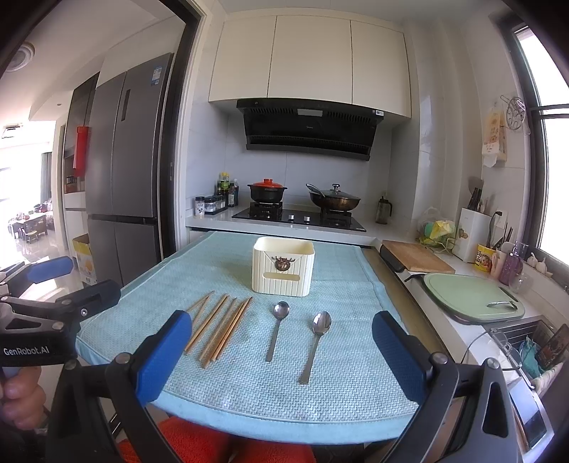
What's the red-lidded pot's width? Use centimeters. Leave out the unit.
20.7

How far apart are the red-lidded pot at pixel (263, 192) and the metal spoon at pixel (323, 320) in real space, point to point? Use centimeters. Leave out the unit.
98.5

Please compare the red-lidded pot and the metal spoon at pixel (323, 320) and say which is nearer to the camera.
metal spoon

